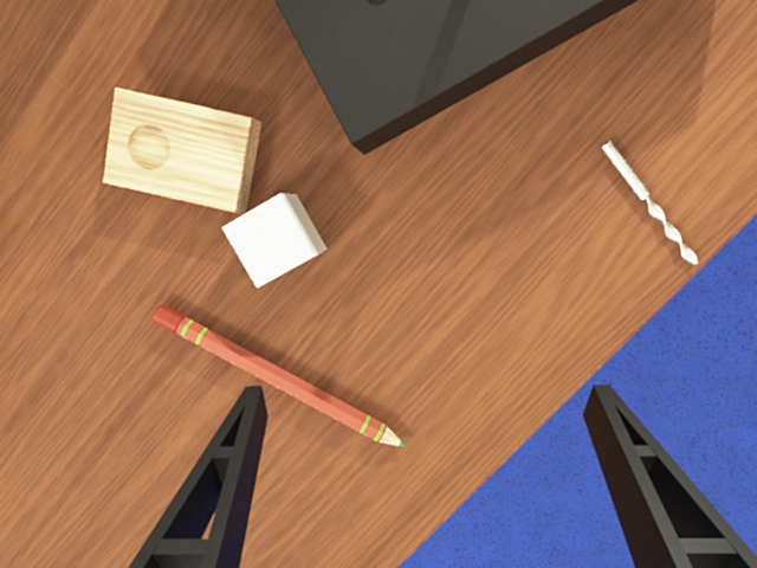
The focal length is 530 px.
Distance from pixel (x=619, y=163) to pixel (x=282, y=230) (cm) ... 16 centimeters
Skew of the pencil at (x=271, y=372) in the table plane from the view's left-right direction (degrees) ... 28 deg
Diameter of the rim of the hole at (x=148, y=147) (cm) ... 2 centimeters
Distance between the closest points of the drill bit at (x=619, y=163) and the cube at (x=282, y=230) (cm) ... 14 centimeters
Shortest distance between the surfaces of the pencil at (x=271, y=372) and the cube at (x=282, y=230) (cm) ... 4 centimeters
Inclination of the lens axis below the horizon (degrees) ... 80 deg
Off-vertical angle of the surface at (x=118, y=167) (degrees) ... 90 deg
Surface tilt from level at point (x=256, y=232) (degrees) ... 0 deg
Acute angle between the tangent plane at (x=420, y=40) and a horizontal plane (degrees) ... 0 deg
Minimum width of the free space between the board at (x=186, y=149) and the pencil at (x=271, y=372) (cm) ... 6 centimeters
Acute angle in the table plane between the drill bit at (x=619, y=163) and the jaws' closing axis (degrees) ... 51 deg
